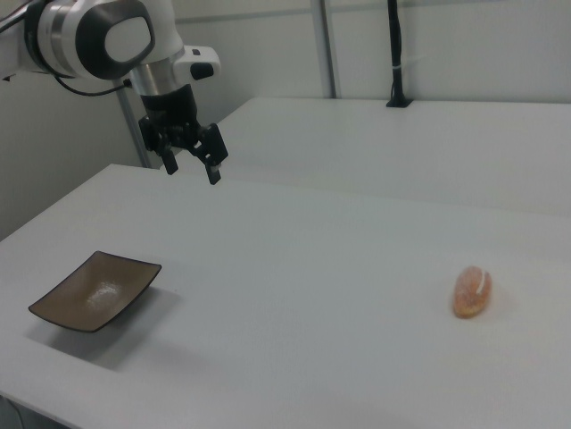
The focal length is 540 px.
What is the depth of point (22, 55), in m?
0.686
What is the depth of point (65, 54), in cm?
64.9
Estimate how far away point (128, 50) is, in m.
0.665
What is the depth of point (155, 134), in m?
0.889
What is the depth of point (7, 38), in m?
0.665
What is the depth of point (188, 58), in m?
0.759
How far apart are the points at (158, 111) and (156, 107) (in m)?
0.006
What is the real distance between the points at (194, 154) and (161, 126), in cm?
6.6
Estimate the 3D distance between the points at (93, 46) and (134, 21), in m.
0.062
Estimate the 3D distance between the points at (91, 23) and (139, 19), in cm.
6.3
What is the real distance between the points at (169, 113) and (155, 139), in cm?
12.9
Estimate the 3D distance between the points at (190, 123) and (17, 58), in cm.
24.3
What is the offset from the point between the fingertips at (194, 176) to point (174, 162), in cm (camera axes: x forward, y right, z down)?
1.5, -3.6, -2.5
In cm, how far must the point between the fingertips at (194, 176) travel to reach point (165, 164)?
5.2
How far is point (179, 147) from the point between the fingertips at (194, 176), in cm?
6.4
